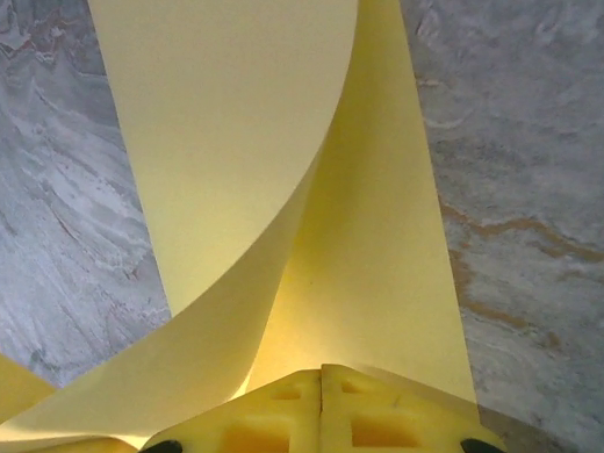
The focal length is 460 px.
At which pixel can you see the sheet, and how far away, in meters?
(234, 90), 0.104 meters

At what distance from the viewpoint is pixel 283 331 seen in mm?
115

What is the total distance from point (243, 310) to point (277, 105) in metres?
0.047

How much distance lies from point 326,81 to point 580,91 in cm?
4.3

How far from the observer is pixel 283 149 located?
3.85 inches

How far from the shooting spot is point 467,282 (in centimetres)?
7.8

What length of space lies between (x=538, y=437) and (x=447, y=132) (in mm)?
54

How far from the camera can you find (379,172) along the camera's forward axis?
0.083 m

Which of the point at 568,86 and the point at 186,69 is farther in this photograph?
the point at 186,69

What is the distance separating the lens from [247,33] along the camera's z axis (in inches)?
3.80

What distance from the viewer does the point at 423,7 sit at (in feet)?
0.230

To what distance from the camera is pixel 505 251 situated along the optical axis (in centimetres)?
7.1

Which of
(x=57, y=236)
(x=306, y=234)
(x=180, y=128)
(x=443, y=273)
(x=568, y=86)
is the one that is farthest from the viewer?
(x=57, y=236)

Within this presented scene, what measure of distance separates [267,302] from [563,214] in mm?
67

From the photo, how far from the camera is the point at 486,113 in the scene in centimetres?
6.8

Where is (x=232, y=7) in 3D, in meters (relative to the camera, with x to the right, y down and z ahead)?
(-0.015, -0.048, 0.098)

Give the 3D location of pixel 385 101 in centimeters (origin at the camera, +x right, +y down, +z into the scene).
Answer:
(1.5, -2.2, 7.9)

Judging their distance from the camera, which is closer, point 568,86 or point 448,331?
point 568,86
